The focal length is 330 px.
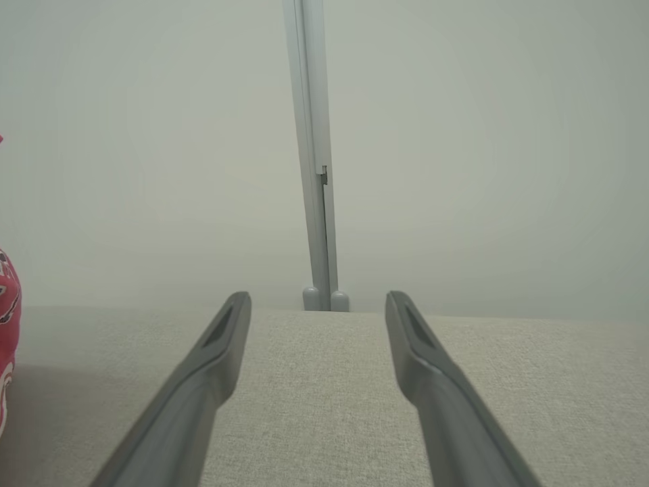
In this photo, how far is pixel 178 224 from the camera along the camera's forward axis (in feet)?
2.463

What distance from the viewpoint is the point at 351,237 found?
0.673 meters

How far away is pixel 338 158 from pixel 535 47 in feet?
1.090

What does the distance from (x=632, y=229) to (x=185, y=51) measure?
835 mm

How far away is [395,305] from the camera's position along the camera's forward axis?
97 millimetres

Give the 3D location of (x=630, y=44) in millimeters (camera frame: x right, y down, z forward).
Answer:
(430, -280, 482)

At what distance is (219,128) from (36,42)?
422mm

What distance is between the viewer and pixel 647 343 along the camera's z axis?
335 millimetres

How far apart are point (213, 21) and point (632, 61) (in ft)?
2.135

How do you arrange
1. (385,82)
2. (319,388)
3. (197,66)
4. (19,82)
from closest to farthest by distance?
(319,388)
(385,82)
(197,66)
(19,82)

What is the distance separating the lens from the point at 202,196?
714 millimetres

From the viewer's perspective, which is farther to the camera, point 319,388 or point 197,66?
point 197,66

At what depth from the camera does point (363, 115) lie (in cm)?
58.8

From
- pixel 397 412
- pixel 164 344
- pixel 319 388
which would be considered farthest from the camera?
pixel 164 344

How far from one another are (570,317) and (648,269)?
14.6 cm

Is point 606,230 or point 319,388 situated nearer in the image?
point 319,388

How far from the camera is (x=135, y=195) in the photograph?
74.3 cm

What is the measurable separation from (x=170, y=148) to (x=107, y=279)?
0.421 m

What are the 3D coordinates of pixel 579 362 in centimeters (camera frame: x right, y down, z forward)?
(24.2, 11.3, 31.1)

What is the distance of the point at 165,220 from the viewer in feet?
2.470

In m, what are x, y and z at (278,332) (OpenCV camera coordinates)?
(-0.054, 0.104, 0.380)

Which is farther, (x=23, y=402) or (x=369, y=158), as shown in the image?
(x=369, y=158)

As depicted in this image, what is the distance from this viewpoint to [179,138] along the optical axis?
2.221 ft
